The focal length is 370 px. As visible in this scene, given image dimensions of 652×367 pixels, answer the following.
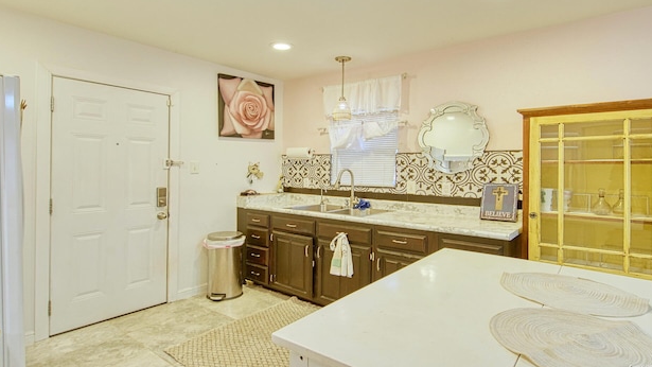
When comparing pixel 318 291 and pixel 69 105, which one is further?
pixel 318 291

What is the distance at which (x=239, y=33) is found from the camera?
9.47ft

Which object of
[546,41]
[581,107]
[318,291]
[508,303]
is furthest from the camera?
[318,291]

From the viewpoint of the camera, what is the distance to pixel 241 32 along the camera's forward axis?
2.87 m

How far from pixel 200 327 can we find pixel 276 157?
209 centimetres

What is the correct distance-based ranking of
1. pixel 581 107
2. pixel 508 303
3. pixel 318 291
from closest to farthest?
pixel 508 303, pixel 581 107, pixel 318 291

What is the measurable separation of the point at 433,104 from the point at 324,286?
1882mm

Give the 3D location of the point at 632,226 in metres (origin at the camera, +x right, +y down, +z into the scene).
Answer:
(1.80, 0.25, 2.18)

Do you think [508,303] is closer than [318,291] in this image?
Yes

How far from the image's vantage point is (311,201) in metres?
4.18

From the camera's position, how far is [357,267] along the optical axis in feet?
10.00

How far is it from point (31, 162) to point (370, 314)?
8.98 ft

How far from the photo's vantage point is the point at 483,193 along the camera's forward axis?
9.77ft

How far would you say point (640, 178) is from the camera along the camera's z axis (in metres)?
2.16

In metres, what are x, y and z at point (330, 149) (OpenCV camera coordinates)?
(0.05, -0.37, 4.05)

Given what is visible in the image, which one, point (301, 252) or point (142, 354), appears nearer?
point (142, 354)

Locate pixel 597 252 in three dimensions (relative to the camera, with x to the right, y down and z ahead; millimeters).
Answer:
(1680, 430, 2297)

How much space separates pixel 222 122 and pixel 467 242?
259 centimetres

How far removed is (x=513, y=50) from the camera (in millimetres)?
2882

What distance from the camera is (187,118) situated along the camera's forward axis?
11.6 ft

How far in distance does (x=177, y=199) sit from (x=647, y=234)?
11.5 feet

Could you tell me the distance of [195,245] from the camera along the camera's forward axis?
3.65m

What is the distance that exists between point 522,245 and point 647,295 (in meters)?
1.28
